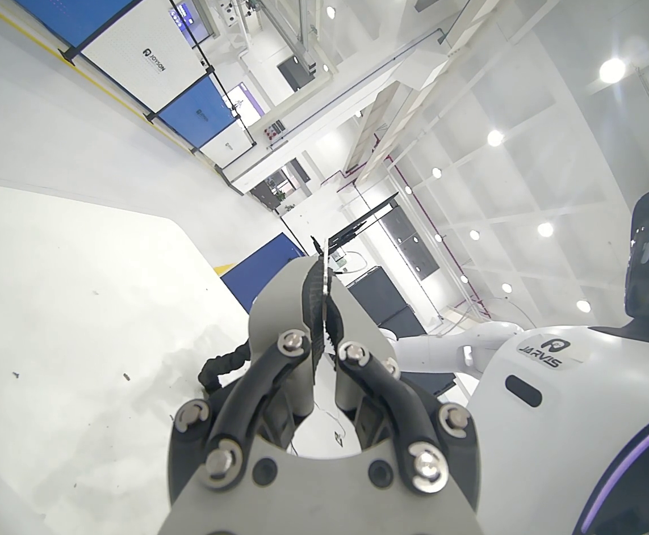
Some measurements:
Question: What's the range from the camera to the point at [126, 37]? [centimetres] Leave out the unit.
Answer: 257.5

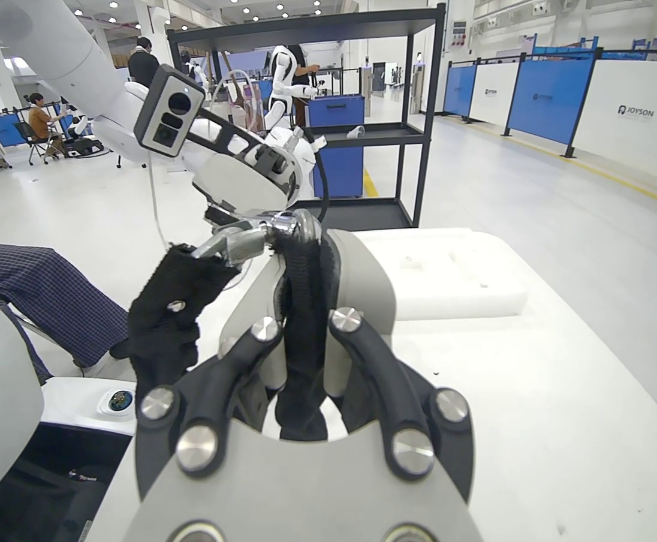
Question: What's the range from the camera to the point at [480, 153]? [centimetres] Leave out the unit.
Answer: 326.1

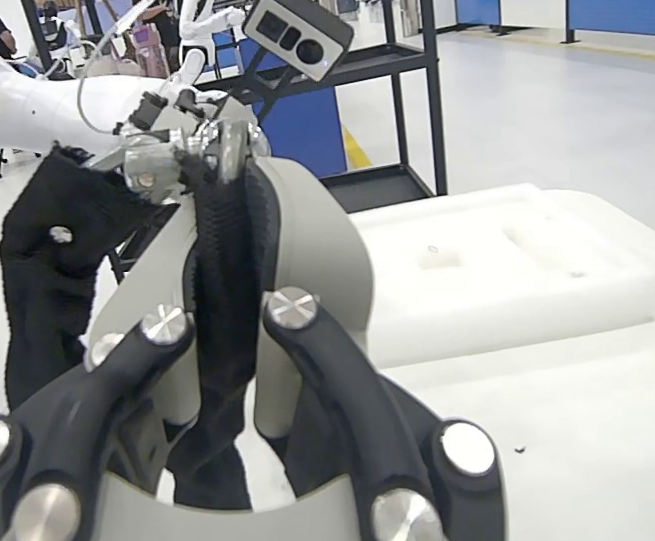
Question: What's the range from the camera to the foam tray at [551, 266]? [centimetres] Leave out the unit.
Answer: 44.6

